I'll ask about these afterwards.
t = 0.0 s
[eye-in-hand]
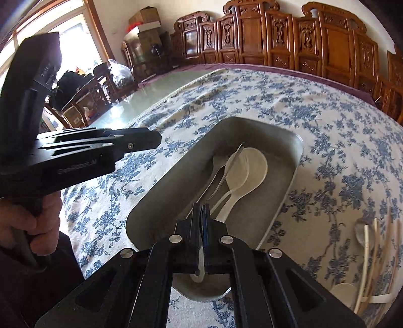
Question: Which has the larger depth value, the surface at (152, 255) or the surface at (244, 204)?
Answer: surface at (244, 204)

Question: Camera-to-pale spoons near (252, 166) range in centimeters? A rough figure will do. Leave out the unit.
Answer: 18

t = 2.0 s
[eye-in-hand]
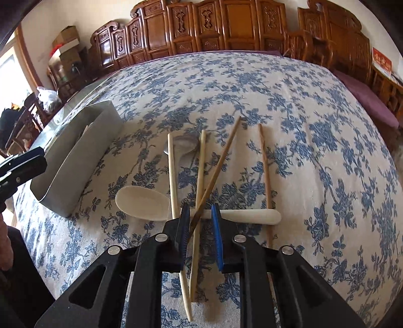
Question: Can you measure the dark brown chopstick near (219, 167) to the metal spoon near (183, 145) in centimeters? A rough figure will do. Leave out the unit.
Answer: 6

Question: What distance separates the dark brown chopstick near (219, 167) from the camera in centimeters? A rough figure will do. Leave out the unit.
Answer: 17

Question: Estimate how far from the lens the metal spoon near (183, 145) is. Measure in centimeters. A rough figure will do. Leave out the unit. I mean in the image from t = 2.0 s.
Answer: 20

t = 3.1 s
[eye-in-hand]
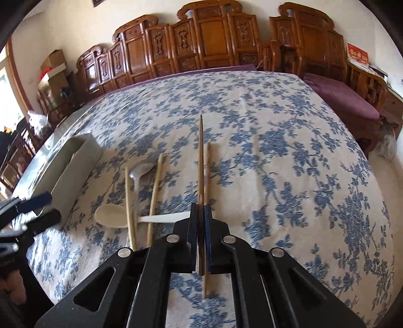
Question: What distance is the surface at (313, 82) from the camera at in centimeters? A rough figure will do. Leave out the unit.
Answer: 58

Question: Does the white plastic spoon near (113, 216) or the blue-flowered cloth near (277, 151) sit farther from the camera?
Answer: blue-flowered cloth

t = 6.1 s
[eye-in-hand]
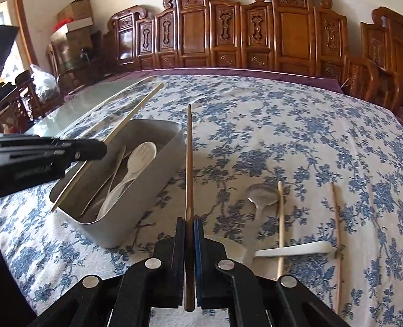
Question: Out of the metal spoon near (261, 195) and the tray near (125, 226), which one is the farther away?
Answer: metal spoon

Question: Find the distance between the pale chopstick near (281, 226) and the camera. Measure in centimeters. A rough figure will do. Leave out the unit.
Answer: 21

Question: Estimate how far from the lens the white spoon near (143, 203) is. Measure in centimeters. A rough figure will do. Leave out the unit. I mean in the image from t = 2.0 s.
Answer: 15

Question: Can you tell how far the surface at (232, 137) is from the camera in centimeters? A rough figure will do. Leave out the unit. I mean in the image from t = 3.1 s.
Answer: 24

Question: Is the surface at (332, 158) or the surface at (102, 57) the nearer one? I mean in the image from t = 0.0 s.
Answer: surface at (332, 158)

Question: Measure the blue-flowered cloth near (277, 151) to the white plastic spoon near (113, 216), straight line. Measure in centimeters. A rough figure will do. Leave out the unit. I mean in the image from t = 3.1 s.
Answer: 25

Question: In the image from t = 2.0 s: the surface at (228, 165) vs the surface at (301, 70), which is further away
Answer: surface at (301, 70)

